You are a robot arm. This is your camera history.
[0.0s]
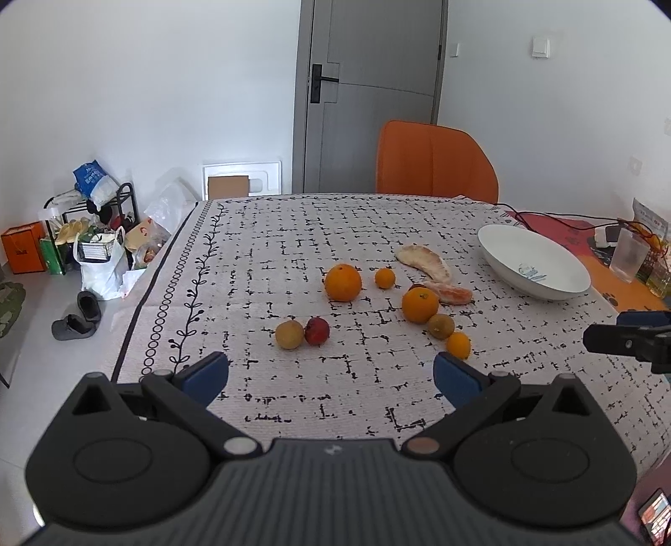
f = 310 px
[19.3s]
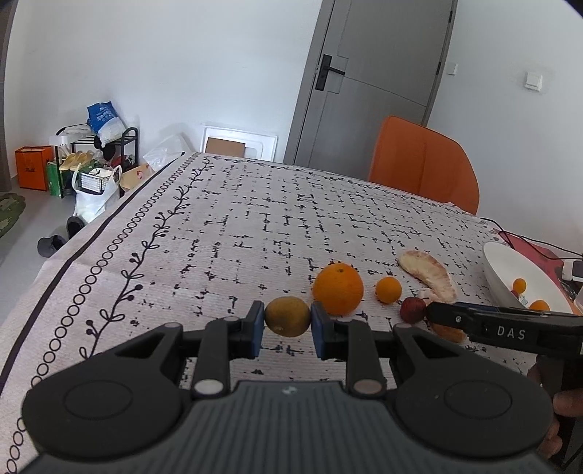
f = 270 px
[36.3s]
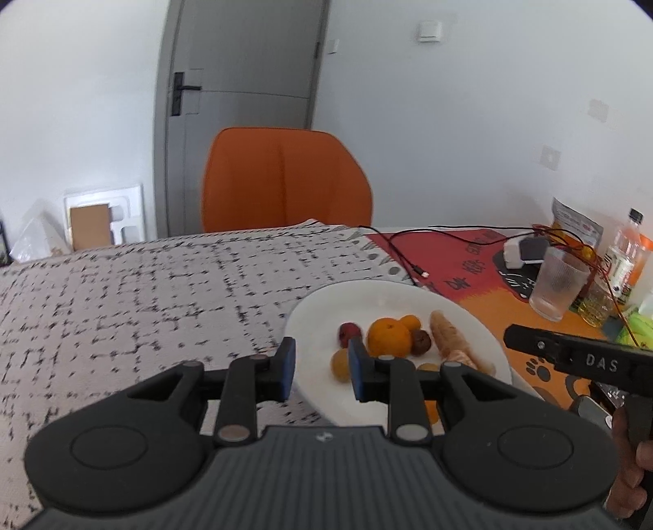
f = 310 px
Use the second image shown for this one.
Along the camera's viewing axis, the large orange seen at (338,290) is 8 inches out.
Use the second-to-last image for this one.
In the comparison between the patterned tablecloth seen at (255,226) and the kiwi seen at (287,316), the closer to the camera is the kiwi.
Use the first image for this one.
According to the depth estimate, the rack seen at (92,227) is 55 inches from the camera.
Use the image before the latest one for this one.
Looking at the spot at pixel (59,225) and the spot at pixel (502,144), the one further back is the spot at pixel (59,225).
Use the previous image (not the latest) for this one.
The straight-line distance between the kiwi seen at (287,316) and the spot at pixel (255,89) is 65 inches.
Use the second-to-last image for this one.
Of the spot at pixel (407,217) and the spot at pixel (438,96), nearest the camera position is the spot at pixel (407,217).
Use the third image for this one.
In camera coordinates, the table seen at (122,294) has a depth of 12 inches.
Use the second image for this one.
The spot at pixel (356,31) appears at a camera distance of 49 inches.
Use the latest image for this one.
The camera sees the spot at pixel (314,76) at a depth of 58 inches.
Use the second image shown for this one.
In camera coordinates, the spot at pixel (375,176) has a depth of 28 inches.
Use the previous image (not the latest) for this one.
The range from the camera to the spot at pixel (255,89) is 57 inches.
